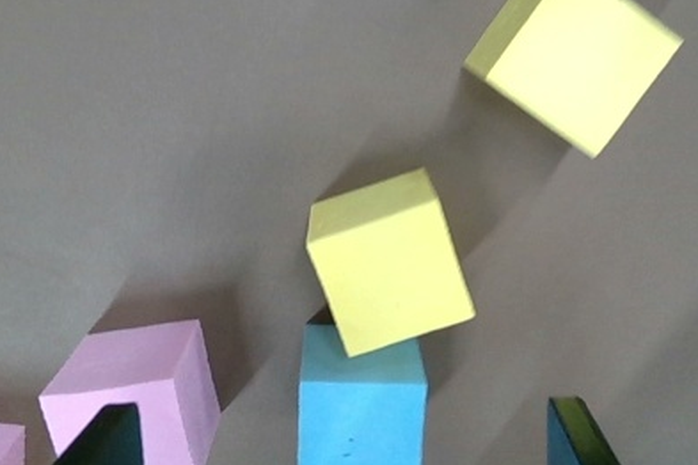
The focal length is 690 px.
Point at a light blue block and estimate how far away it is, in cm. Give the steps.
Position in the image: (364, 400)
Opposite edges: (301, 407), (425, 407)
Size in the image = 425 − 301 = 124 px
True size ≈ 5.8 cm
Distance = focal length × true size / size in the image = 690 × 5.8 / 124 = 32.3 cm
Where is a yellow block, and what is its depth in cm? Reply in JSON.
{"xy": [571, 48], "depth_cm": 28.9}
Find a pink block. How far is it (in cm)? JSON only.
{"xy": [151, 364], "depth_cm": 32.9}
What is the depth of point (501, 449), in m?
0.41
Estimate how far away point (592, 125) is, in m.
0.30
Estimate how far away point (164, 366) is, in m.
0.33
